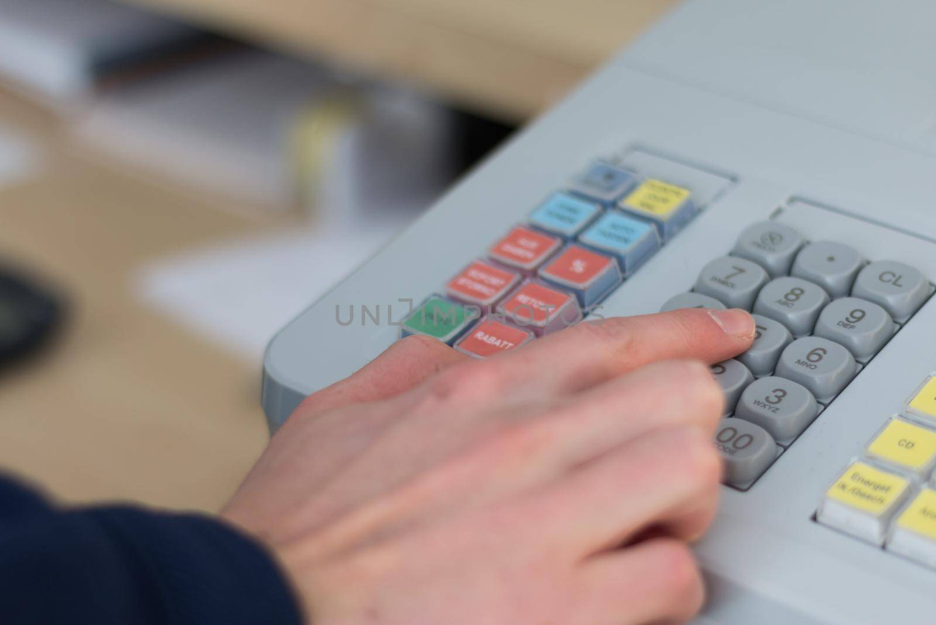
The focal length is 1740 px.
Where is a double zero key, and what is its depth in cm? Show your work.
Position in the image: (743, 451)
Opposite edges: (733, 418), (753, 481)
Size in the image = √((753 - 733)² + (481 - 418)²) = 66 px
Actual size ≈ 1.3 cm
Depth = focal length × actual size / size in the image = 1740 × 1.3 / 66 = 34.3 cm
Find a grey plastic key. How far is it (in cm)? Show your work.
Position in the image: (817, 366)
Opposite edges: (780, 355), (854, 376)
Size in the image = √((854 - 780)² + (376 - 355)²) = 77 px
Actual size ≈ 1.6 cm
Depth = focal length × actual size / size in the image = 1740 × 1.6 / 77 = 36.2 cm
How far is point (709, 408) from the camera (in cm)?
34.9
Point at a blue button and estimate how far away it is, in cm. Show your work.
Position in the image: (622, 239)
Opposite edges: (585, 231), (657, 248)
Size in the image = √((657 - 585)² + (248 - 231)²) = 74 px
Actual size ≈ 1.8 cm
Depth = focal length × actual size / size in the image = 1740 × 1.8 / 74 = 42.3 cm
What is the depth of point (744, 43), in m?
0.47
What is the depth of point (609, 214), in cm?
42.1
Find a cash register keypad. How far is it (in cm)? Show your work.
Position in the image: (800, 339)
Opposite edges: (747, 488), (826, 241)
Size in the image = √((826 - 747)² + (488 - 241)²) = 259 px
Actual size ≈ 5.7 cm
Depth = focal length × actual size / size in the image = 1740 × 5.7 / 259 = 38.3 cm
